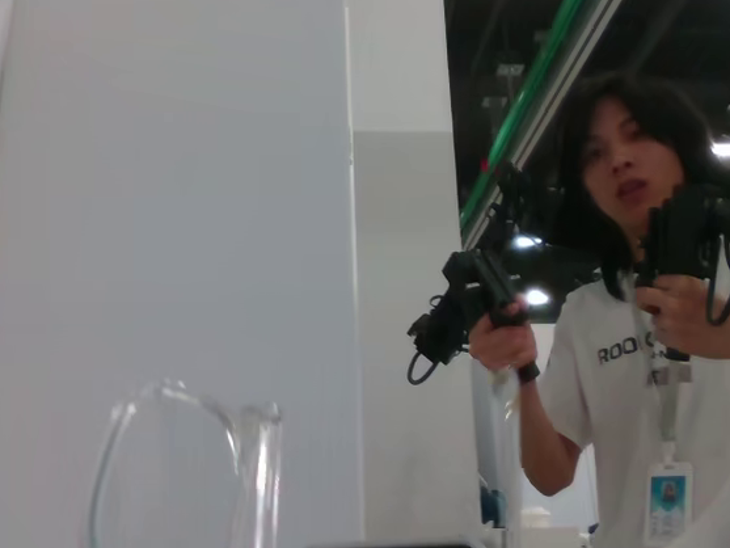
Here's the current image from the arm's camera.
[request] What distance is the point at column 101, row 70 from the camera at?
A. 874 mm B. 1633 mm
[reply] A
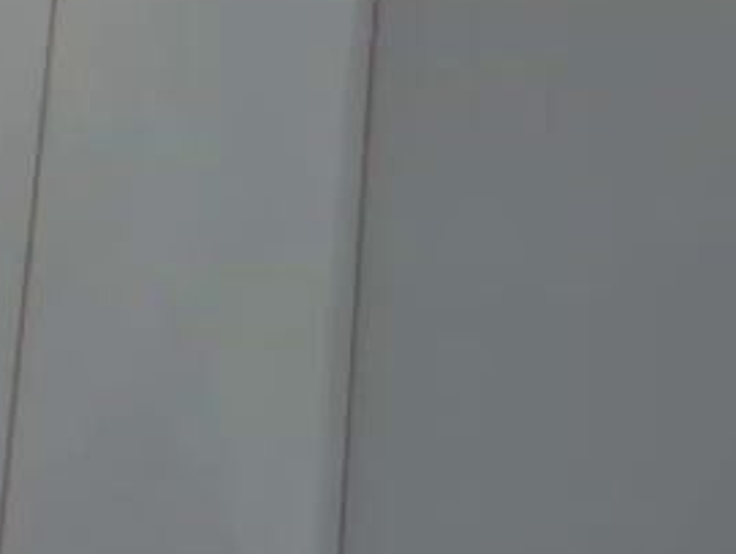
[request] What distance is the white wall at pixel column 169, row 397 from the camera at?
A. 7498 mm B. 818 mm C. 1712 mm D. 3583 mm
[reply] B
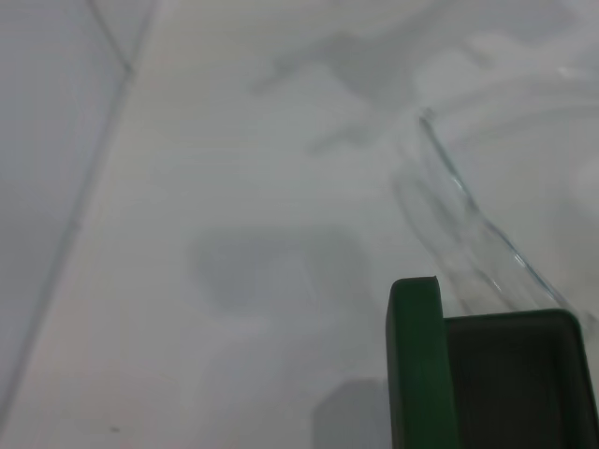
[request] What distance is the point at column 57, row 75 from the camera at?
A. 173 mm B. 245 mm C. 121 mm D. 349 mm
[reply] D
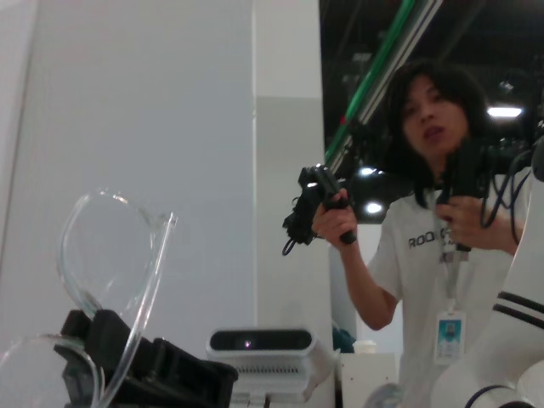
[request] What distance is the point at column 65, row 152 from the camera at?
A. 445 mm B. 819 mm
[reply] B
